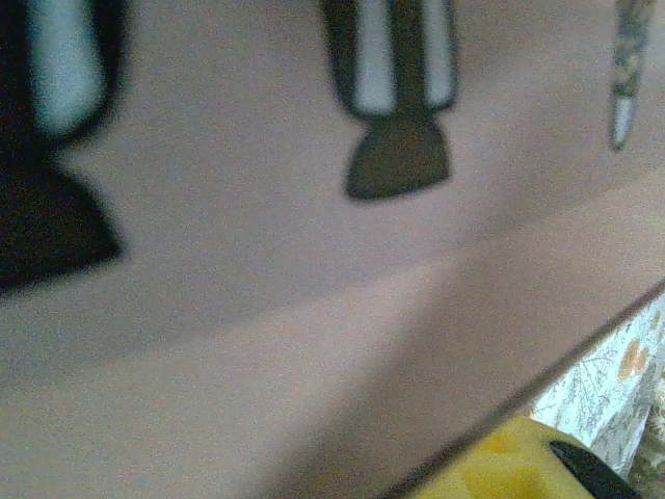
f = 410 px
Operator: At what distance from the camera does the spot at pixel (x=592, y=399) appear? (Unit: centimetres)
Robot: Depth: 31.0 cm.
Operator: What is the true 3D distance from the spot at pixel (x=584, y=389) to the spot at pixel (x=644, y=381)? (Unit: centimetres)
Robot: ~16.1 cm
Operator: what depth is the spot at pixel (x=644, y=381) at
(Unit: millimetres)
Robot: 394 mm.
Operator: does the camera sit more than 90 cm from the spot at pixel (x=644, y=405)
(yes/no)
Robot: No
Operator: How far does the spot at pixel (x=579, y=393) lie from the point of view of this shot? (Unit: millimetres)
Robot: It's about 288 mm away.
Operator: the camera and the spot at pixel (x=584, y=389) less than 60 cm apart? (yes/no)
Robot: Yes
